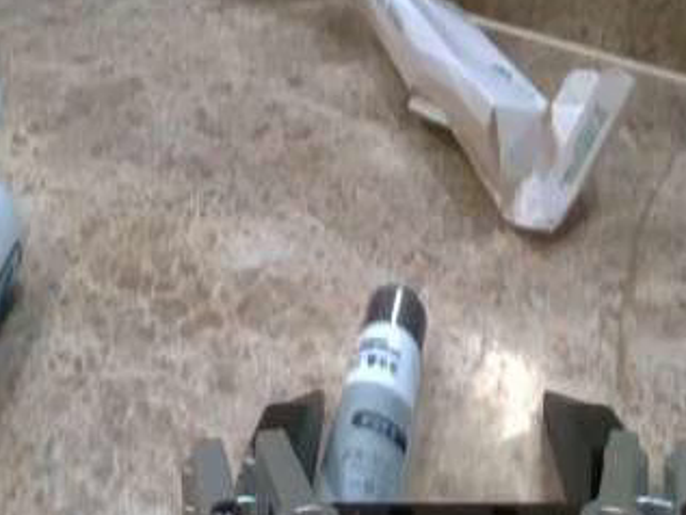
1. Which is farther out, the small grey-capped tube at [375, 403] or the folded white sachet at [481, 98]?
folded white sachet
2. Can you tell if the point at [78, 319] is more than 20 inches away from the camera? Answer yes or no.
No.
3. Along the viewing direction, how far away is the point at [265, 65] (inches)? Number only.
14.8
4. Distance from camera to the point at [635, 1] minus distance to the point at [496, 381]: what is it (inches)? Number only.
4.4
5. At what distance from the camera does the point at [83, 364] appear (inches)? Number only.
9.8
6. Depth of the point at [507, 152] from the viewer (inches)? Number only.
10.4
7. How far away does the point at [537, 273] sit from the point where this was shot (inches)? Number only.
10.5
